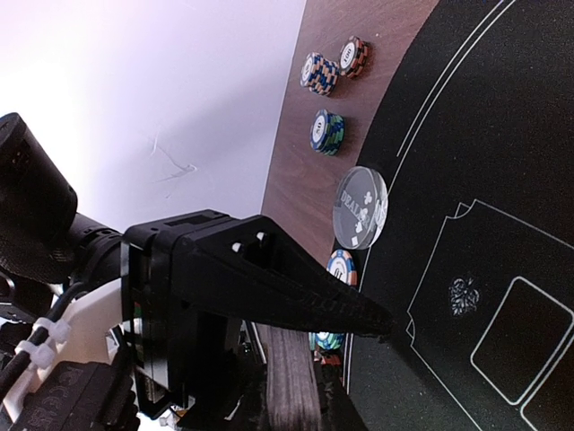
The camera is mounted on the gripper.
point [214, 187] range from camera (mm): 568
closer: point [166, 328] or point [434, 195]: point [166, 328]
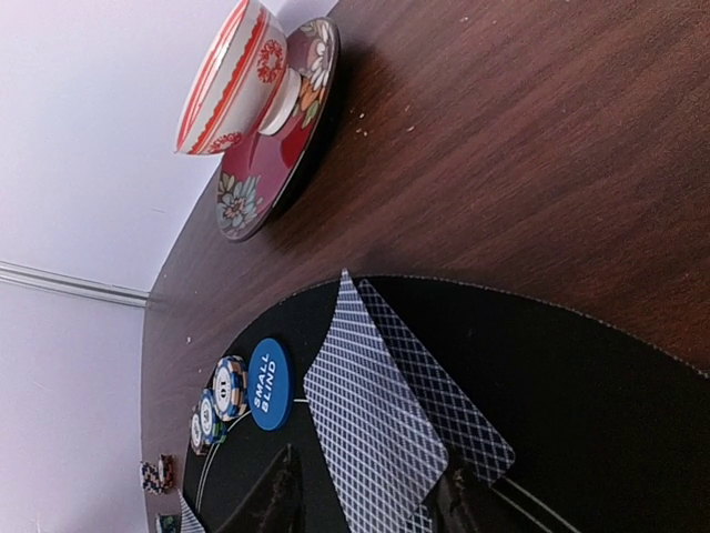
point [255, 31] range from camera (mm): 172
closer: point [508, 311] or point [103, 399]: point [508, 311]
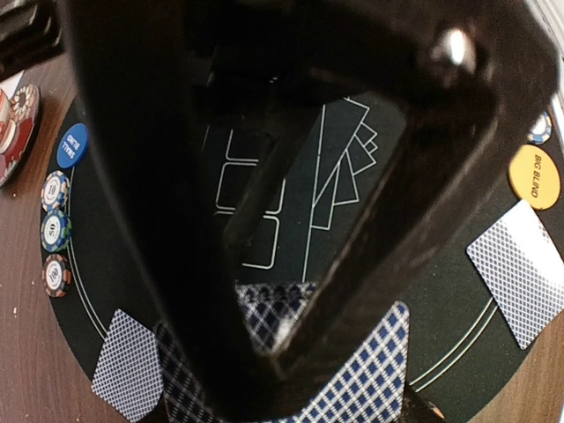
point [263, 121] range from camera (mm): 112
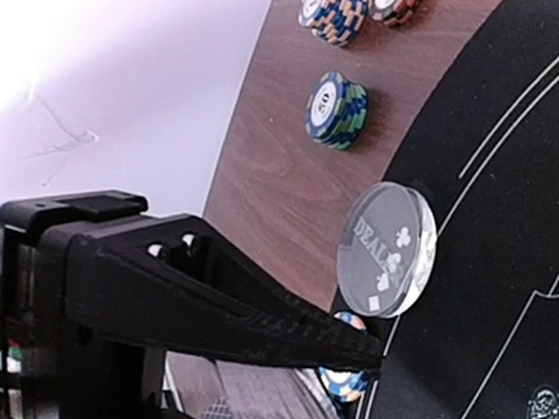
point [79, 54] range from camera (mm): 492
